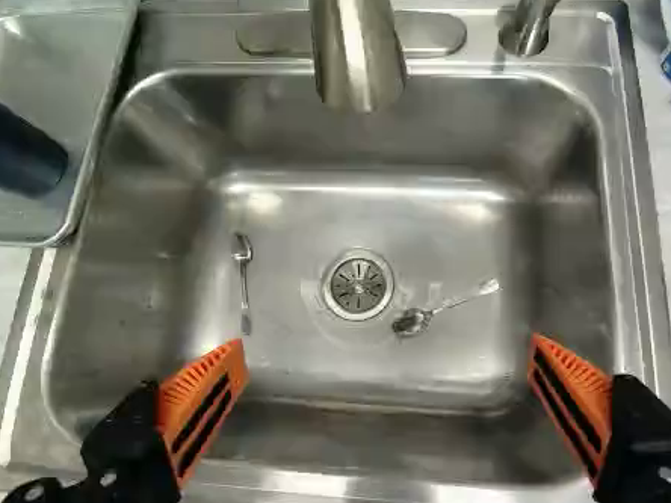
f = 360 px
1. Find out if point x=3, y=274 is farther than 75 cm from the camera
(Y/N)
N.
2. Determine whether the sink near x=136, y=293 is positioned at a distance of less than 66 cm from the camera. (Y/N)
Y.
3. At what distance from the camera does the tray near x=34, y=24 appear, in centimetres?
50.8
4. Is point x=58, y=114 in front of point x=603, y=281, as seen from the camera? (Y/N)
N.
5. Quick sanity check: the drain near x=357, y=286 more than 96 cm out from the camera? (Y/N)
N.
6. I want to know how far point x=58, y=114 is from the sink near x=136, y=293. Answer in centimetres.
22.4
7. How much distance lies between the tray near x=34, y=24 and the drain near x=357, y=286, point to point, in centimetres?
54.2
